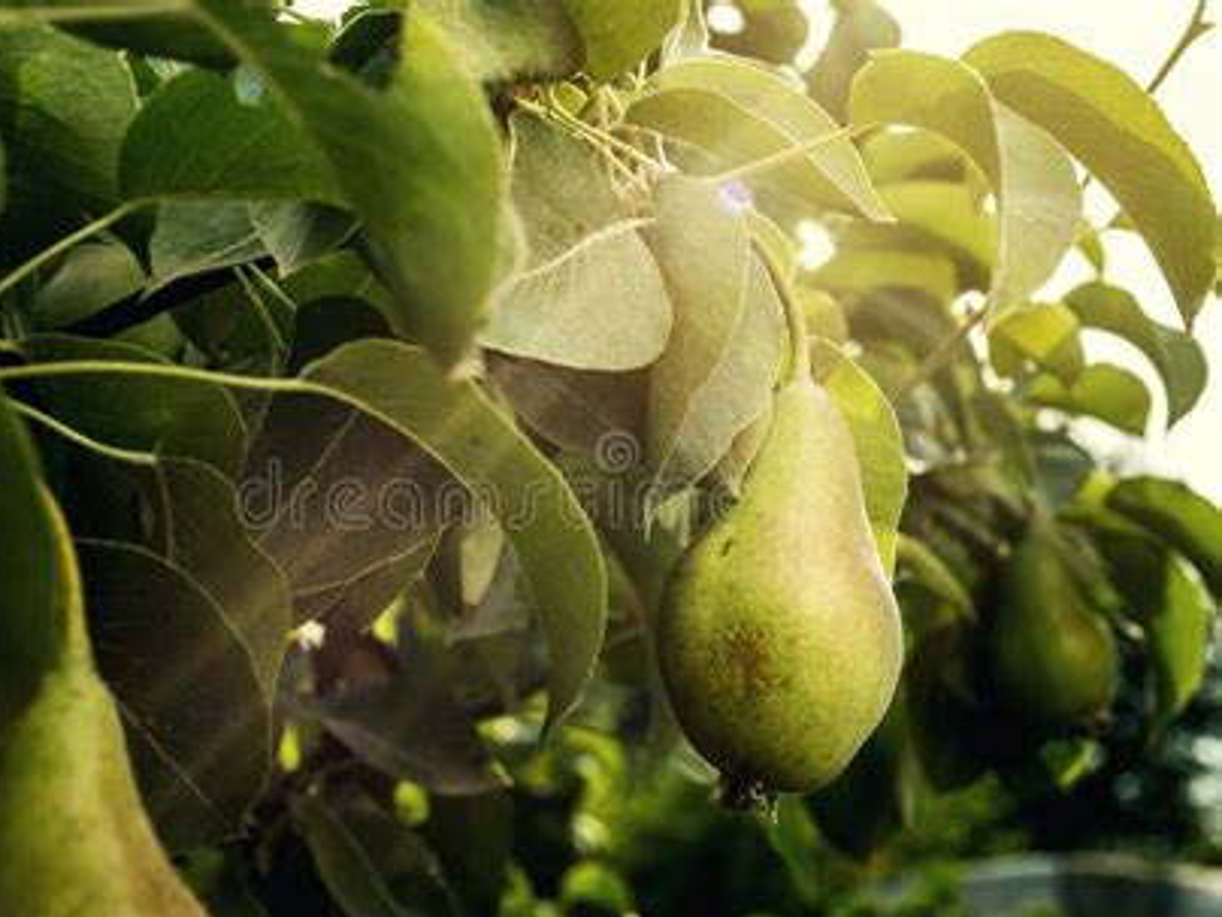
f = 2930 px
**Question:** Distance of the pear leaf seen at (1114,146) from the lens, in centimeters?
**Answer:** 66 cm

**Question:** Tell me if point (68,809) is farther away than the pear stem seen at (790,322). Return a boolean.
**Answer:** false

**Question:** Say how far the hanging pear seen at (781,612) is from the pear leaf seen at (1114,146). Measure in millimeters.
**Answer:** 143 mm

